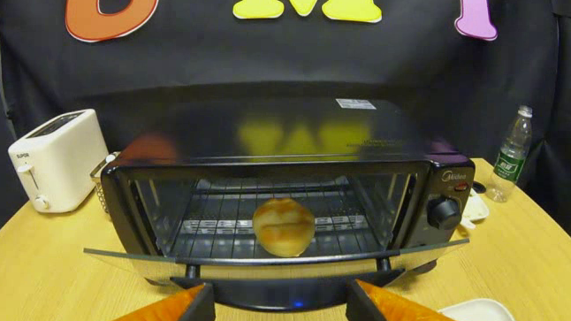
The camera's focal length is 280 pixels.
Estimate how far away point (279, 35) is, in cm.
56.7
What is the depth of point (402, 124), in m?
0.293
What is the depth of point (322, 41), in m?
0.572
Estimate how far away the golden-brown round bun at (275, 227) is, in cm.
29.4
